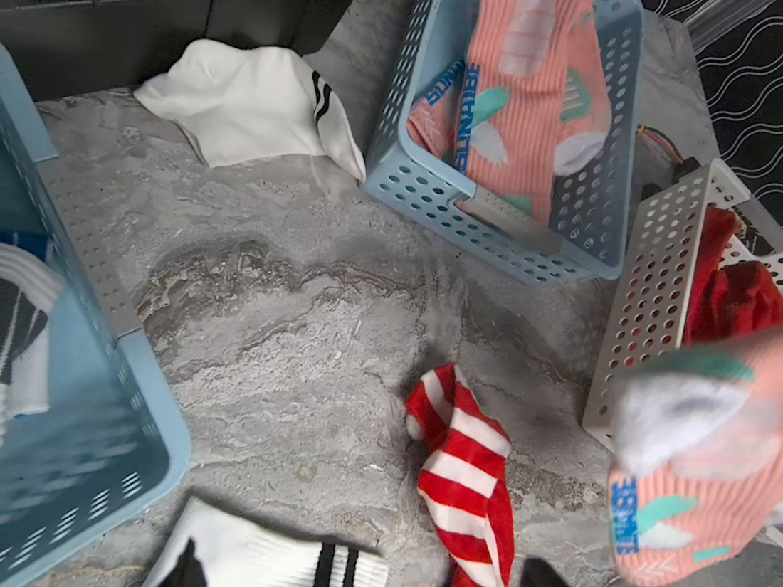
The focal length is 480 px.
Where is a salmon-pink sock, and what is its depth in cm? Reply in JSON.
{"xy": [534, 4], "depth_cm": 37.1}
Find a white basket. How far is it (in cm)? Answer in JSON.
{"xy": [648, 312], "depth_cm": 43.2}
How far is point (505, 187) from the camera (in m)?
0.375
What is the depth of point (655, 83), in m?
0.612
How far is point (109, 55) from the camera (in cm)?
27.0
